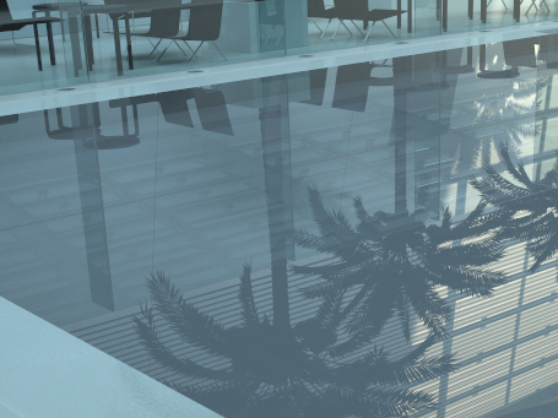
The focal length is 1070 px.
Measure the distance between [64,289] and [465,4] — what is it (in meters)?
11.7

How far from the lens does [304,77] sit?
12332mm

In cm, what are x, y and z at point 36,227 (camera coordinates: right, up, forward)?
(-146, -12, 649)

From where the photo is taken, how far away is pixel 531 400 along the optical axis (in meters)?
3.82

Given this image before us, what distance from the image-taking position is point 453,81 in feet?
37.9

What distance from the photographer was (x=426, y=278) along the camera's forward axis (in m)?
5.21

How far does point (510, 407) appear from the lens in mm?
3769

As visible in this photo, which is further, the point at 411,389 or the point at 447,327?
the point at 447,327

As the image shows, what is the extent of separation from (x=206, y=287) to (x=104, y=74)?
7588mm

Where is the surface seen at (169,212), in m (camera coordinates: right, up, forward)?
(-0.68, -0.03, 6.69)

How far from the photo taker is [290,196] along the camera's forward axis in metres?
6.95

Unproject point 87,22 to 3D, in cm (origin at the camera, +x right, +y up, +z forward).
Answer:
(-212, 204, 1217)

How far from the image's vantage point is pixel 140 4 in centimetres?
1254

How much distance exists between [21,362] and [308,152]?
4266mm

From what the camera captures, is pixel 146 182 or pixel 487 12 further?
pixel 487 12

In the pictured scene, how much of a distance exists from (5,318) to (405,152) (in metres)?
4.01

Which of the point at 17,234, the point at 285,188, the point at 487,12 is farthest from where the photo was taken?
the point at 487,12

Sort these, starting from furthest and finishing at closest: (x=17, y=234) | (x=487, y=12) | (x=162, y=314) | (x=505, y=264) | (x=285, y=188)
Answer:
1. (x=487, y=12)
2. (x=285, y=188)
3. (x=17, y=234)
4. (x=505, y=264)
5. (x=162, y=314)

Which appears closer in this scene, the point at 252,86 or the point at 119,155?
the point at 119,155

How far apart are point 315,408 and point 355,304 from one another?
1.12m

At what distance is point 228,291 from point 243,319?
1.35ft

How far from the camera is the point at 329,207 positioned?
6.63 m

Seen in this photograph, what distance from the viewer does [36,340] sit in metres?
4.61
